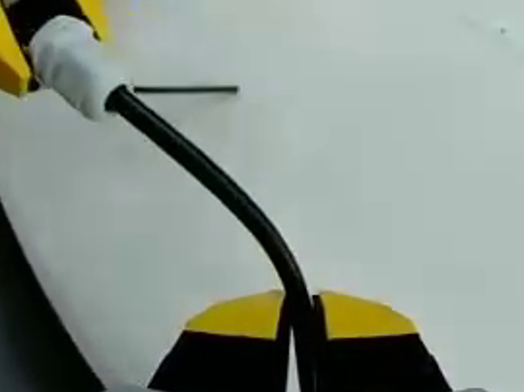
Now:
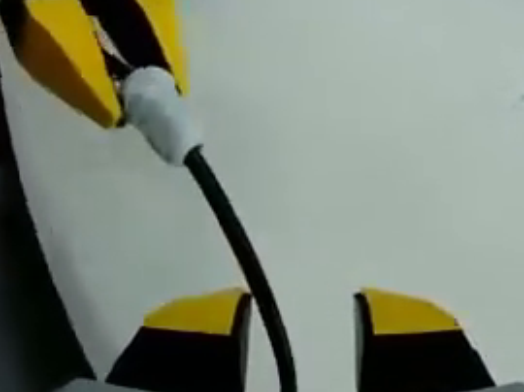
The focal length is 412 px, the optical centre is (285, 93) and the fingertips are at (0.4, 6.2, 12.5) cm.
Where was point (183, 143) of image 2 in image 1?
[101, 88]
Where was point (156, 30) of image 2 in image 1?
out of view
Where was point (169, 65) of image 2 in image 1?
[86, 15]
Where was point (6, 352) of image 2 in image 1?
[15, 380]
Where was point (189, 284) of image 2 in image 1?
[205, 288]
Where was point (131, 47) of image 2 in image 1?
[41, 5]
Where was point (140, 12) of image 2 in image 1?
out of view
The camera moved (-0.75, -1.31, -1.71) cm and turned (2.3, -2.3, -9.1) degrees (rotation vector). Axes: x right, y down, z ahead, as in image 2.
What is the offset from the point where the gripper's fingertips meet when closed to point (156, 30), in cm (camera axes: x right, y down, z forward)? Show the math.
In image 1: out of view, so can't triangulate
Depth ≈ 14.1 cm
Right of the camera ≈ -4.6 cm
Down from the camera ≈ -2.3 cm
From the fingertips = (right, down, depth) - fingertips = (-4.6, -2.3, 14.1) - (0.4, 6.2, 12.5) = (-5.0, -8.5, 1.6) cm
Would closing now pinch that exact spot? no
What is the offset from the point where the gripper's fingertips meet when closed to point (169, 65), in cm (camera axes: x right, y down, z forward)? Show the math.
In image 1: (86, 15)
Lens distortion: too large to triangulate
Depth ≈ 13.8 cm
Right of the camera = (x - centre x) * depth / focal length = (169 - 285) * 13.8 / 412 = -3.9 cm
Down from the camera = (y - centre y) * depth / focal length = (65 - 93) * 13.8 / 412 = -0.9 cm
From the fingertips = (right, down, depth) - fingertips = (-3.9, -0.9, 13.8) - (0.4, 6.2, 12.5) = (-4.3, -7.1, 1.3) cm
Would closing now pinch that exact spot? no
